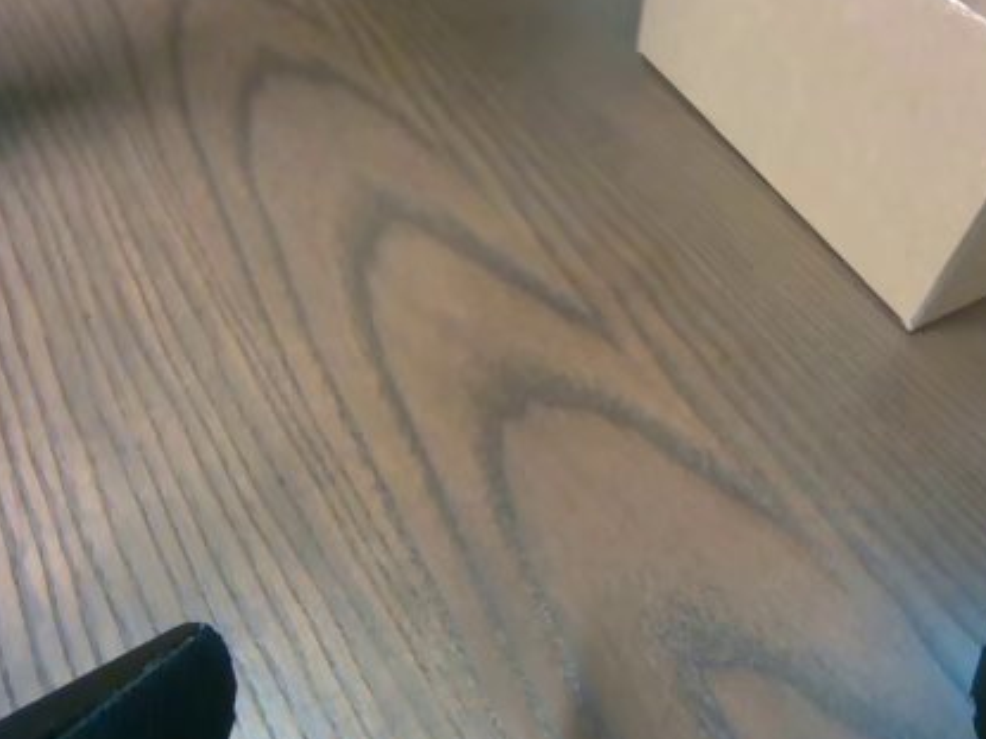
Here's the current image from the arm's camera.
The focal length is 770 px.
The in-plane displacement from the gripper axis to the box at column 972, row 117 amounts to 4.3 in to the right and 2.1 in up.
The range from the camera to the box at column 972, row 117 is 8.7 in.
